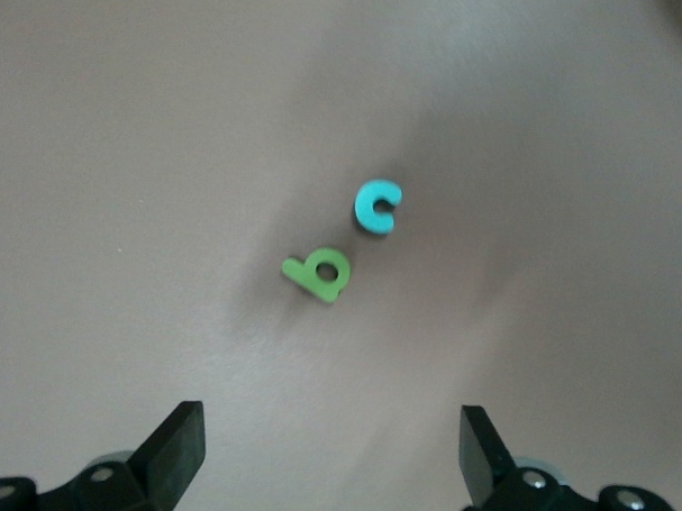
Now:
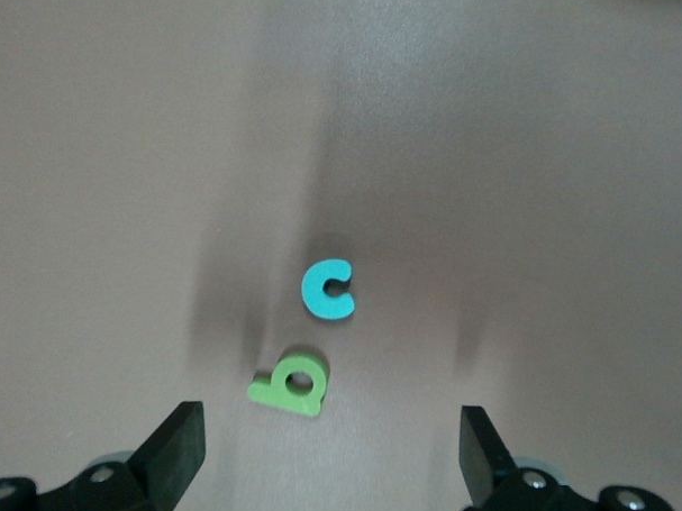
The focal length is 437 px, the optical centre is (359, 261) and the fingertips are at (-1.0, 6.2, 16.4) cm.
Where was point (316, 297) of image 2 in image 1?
[365, 210]
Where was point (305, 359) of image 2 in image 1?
[338, 255]
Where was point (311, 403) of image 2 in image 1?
[330, 290]
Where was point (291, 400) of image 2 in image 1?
[316, 283]
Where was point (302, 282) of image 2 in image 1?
[359, 192]
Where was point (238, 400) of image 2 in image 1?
[270, 268]
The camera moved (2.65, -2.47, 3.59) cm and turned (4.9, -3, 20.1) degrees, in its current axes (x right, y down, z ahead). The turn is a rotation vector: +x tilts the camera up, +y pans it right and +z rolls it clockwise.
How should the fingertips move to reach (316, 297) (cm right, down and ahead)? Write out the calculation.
In image 1: (365, 210)
Lens distortion: small
With the camera's turn undone = (365, 210) rotated by (-4.9, 3, -20.1) degrees = (376, 244)
Parallax in x = 376 - 316 = 60 px
Pixels from centre = 376 - 359 = 17 px
Depth = (focal length × move right - pixels from centre × move ahead) / parallax = (437 × 2.65 - 17 × 3.59) / 60 = (1158.05 - 61.03) / 60 = 1097.02 / 60 = 18.3 cm
Right of the camera = (x - centre x) × depth / focal length = (316 - 359) × 18.3 / 437 = -1.8 cm
Down from the camera = (y - centre y) × depth / focal length = (297 - 261) × 18.3 / 437 = 1.5 cm
From the fingertips = (right, down, depth) - fingertips = (-1.8, 1.5, 18.3) - (-1.0, 6.2, 16.4) = (-0.8, -4.7, 1.9) cm
Would the fingertips close on that exact spot? no
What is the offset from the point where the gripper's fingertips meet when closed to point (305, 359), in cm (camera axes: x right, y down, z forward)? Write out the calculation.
In image 1: (338, 255)
Lens distortion: small
With the camera's turn undone = (338, 255) rotated by (-4.9, 3, -20.1) degrees = (366, 295)
Parallax in y = 295 - 359 = -64 px
Pixels from centre = 295 - 261 = 34 px
Depth = (focal length × move down - pixels from centre × move ahead) / parallax = (437 × (-2.47) - 34 × 3.59) / (-64) = (-1079.39 - 122.06) / (-64) = -1201.45 / (-64) = 18.8 cm
Right of the camera = (x - centre x) × depth / focal length = (305 - 359) × 18.8 / 437 = -2.3 cm
Down from the camera = (y - centre y) × depth / focal length = (359 - 261) × 18.8 / 437 = 4.2 cm
From the fingertips = (right, down, depth) - fingertips = (-2.3, 4.2, 18.8) - (-1.0, 6.2, 16.4) = (-1.3, -2.0, 2.4) cm
Would the fingertips close on that exact spot? no
